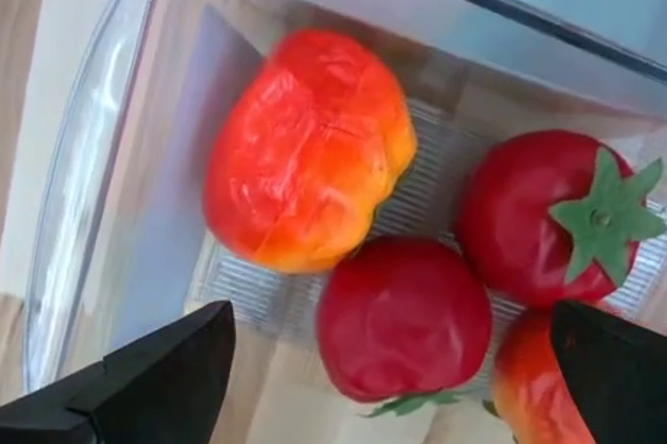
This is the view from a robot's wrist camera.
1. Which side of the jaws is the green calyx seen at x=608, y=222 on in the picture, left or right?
Right
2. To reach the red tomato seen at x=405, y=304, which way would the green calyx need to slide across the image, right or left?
Left
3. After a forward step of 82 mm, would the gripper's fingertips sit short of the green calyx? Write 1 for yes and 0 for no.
0
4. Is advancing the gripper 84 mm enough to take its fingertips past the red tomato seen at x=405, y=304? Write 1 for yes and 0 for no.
1
